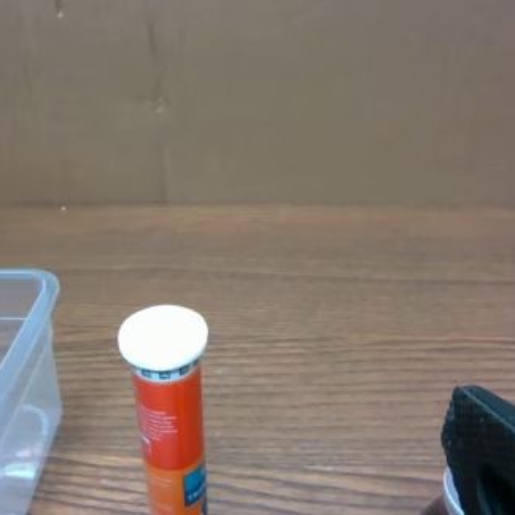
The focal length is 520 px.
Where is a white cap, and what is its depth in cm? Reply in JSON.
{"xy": [162, 333], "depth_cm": 19.9}
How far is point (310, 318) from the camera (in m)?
0.42
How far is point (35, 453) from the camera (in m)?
0.29
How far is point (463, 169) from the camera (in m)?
0.58
